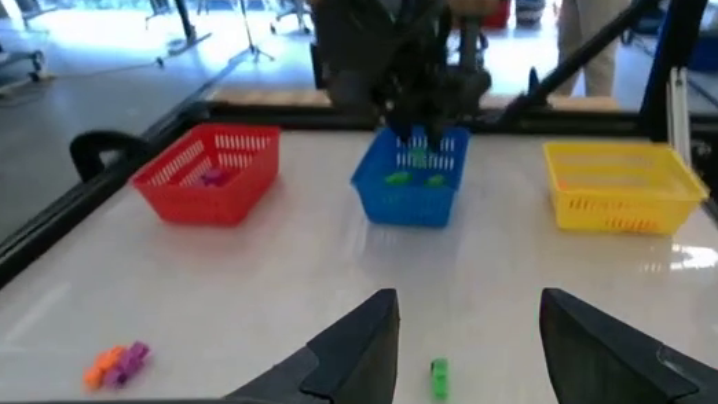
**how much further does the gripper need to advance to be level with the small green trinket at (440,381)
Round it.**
7 inches

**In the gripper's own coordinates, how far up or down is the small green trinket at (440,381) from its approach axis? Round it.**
down by 6 inches

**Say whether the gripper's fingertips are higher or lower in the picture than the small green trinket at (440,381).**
higher

